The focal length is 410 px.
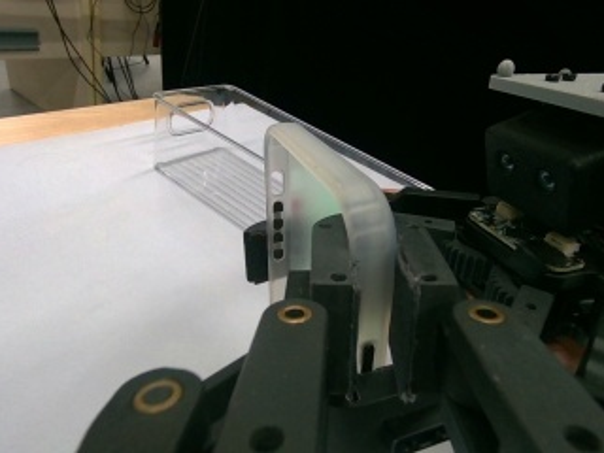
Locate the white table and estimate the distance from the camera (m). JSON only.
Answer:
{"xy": [44, 255], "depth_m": 0.286}

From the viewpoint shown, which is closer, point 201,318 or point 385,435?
point 385,435

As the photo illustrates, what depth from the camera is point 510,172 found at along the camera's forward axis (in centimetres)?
15.4

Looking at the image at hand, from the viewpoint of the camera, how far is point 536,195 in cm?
14.3

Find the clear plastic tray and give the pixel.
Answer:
[206,161]

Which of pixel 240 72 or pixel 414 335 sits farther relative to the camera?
pixel 240 72

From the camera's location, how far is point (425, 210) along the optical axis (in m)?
0.180

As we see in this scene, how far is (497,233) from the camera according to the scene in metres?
0.152

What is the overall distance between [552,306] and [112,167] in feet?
1.247

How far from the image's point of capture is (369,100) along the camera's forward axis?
112.5 cm

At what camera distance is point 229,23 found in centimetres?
131.5

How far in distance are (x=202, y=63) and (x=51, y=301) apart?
1321 millimetres

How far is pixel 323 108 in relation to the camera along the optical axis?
1223 mm

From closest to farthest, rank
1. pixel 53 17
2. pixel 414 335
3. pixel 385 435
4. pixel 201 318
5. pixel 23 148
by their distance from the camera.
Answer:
pixel 414 335 → pixel 385 435 → pixel 201 318 → pixel 23 148 → pixel 53 17

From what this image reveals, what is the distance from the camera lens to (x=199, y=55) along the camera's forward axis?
55.25 inches

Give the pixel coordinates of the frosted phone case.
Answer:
(329,202)

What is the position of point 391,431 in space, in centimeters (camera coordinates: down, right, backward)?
(4.8, 2.1, -9.5)

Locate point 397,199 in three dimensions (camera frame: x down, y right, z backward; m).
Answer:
(-0.012, 0.043, -0.183)

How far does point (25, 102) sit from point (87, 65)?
54.9 centimetres

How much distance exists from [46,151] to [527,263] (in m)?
0.412
